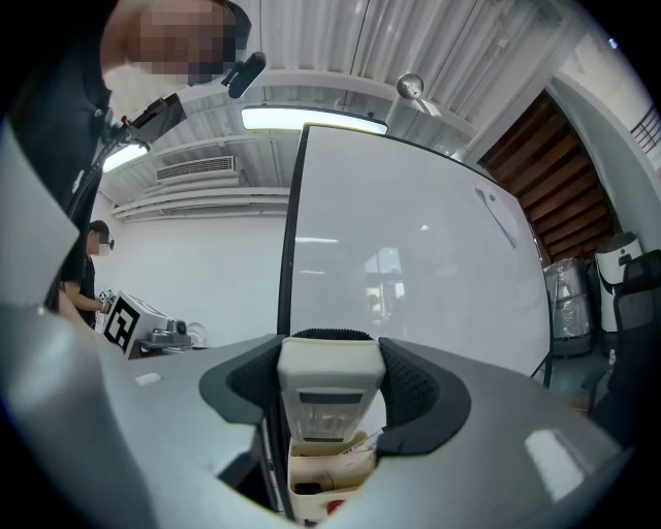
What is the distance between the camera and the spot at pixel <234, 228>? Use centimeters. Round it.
Estimated at 204 centimeters.
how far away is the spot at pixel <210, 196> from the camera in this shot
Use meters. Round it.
It's roughly 1.71 meters from the lens.
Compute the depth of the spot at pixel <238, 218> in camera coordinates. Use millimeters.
It's 2089 millimeters away.
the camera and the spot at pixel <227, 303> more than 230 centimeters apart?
nope
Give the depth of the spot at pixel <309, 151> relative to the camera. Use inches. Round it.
Close to 14 inches.
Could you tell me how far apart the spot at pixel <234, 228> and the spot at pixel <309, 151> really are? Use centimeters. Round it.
roughly 219 centimeters
